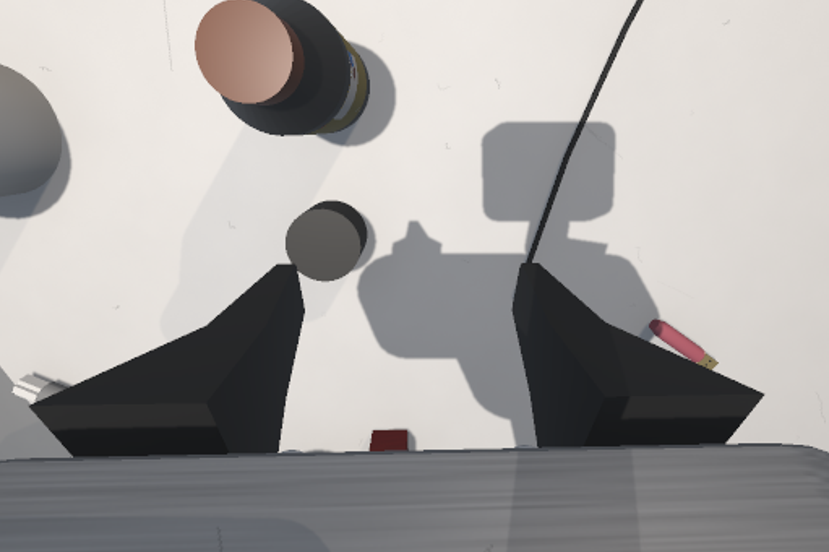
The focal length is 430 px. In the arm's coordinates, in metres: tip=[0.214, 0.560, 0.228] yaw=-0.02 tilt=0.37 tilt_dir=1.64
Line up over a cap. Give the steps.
Cap: at (326, 241)
Going straight down, the gripper lands at: (417, 201)
Gap right in the picture ≈ -0.048 m
Gap up in the picture ≈ -0.017 m
Picture right, in the arm's axes = (cos(yaw), sin(yaw)) = (cos(-0.02), sin(-0.02)) = (1.000, -0.020)
Picture up, in the arm's axes = (-sin(yaw), cos(yaw)) = (0.020, 1.000)
Move = gap right × picture right + gap up × picture up = -0.048 × (1.000, -0.020) + (-0.017) × (0.020, 1.000) = (-0.048, -0.016) m
Target = tip + move = (0.214, 0.560) + (-0.048, -0.016) = (0.166, 0.544) m
Distance to move = √((-0.048)² + (-0.016)²) = 0.051 m
Already lined up (within 0.02 m)? 0.051 ≥ 0.02, so no
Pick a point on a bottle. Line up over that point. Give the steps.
Bottle: at (281, 65)
Going straight down, the gripper lands at: (417, 201)
Gap right in the picture ≈ -0.041 m
Gap up in the picture ≈ 0.060 m
Picture right, in the arm's axes = (cos(yaw), sin(yaw)) = (cos(-0.02), sin(-0.02)) = (1.000, -0.020)
Picture up, in the arm's axes = (-sin(yaw), cos(yaw)) = (0.020, 1.000)
Move = gap right × picture right + gap up × picture up = -0.041 × (1.000, -0.020) + 0.060 × (0.020, 1.000) = (-0.040, 0.061) m
Target = tip + move = (0.214, 0.560) + (-0.040, 0.061) = (0.174, 0.621) m
Distance to move = √((-0.040)² + 0.061²) = 0.073 m
Already lined up (within 0.02 m)? 0.073 ≥ 0.02, so no
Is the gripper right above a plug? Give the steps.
Plug: at (682, 343)
Going straight down, the gripper lands at: (417, 201)
Gap right in the picture ≈ 0.163 m
Gap up in the picture ≈ -0.086 m
Picture right, in the arm's axes = (cos(yaw), sin(yaw)) = (cos(-0.02), sin(-0.02)) = (1.000, -0.020)
Picture up, in the arm's axes = (-sin(yaw), cos(yaw)) = (0.020, 1.000)
Move = gap right × picture right + gap up × picture up = 0.163 × (1.000, -0.020) + (-0.086) × (0.020, 1.000) = (0.161, -0.089) m
Target = tip + move = (0.214, 0.560) + (0.161, -0.089) = (0.375, 0.471) m
Distance to move = √(0.161² + (-0.089)²) = 0.184 m
Lined up (within 0.02 m)? 0.184 ≥ 0.02, so no
